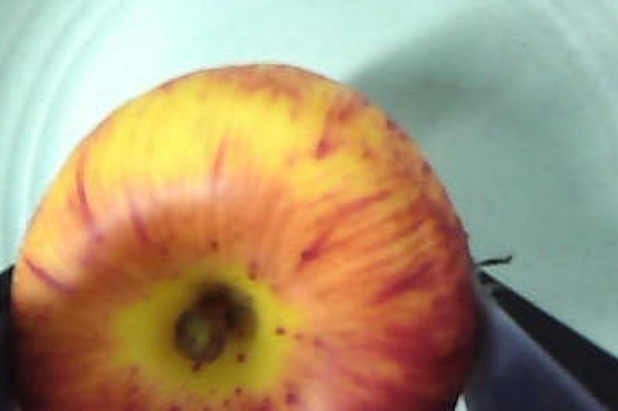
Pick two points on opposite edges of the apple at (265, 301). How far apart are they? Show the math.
Physical span ~ 6.3 cm
Edges: (12, 318), (473, 288)
Apparent span = sqrt((473 - 12)**2 + (318 - 288)**2) = 462 px
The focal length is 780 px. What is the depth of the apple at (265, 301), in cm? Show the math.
Distance = focal length * physical span / apparent span = 780 * 6.3 / 462 = 10.6 cm
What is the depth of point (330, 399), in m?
0.098
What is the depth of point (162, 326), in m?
0.105
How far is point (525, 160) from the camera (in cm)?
18.1
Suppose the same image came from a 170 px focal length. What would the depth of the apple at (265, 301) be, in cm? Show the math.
Distance = focal length * physical span / apparent span = 170 * 6.3 / 462 = 2.3 cm
